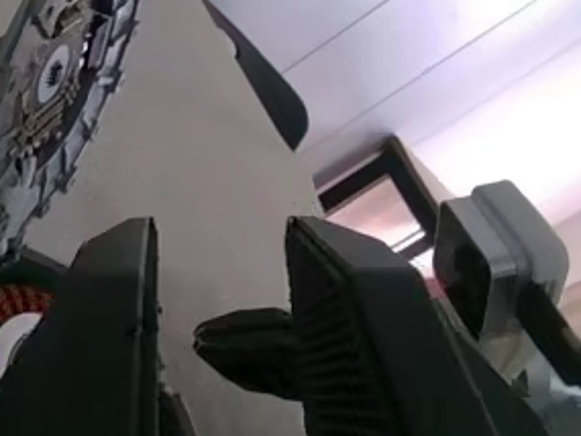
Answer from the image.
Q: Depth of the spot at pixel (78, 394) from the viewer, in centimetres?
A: 6.5
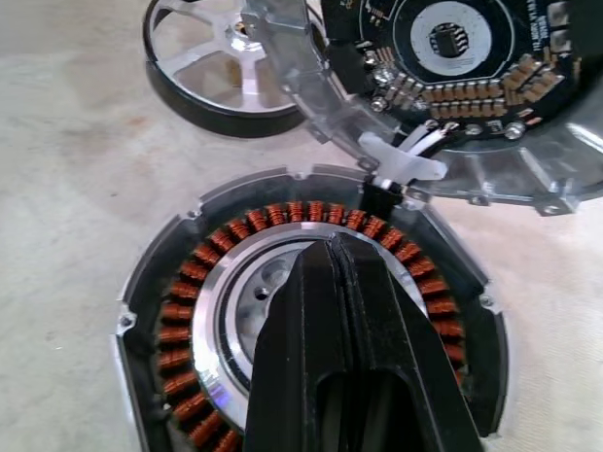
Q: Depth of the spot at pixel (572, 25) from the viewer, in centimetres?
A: 6.8
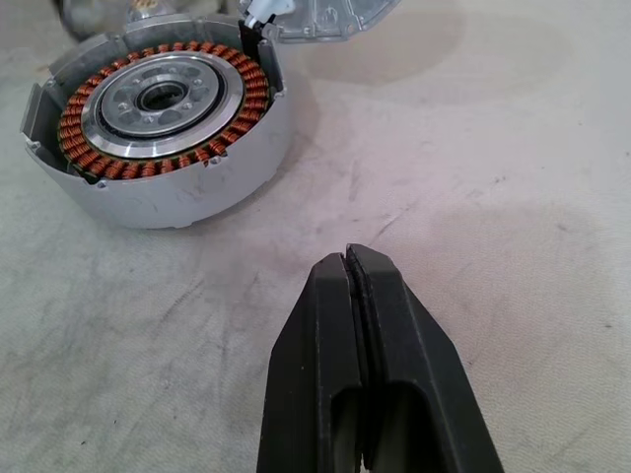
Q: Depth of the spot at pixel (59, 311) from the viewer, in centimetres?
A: 12.4
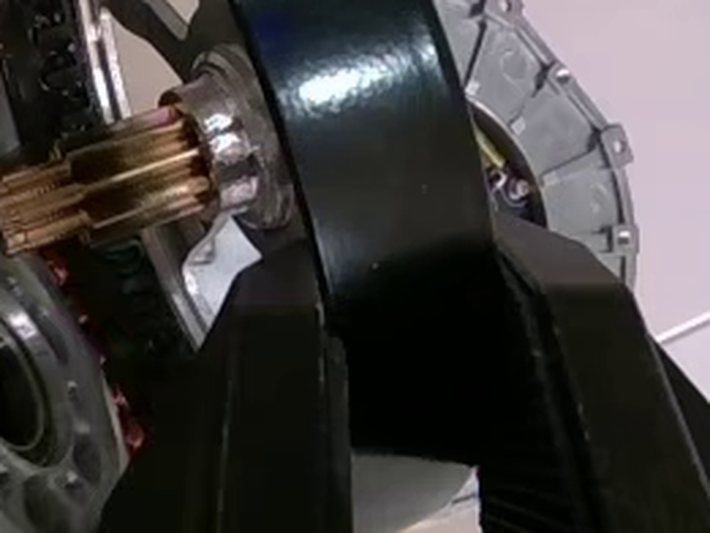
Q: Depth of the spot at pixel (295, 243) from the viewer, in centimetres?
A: 9.0
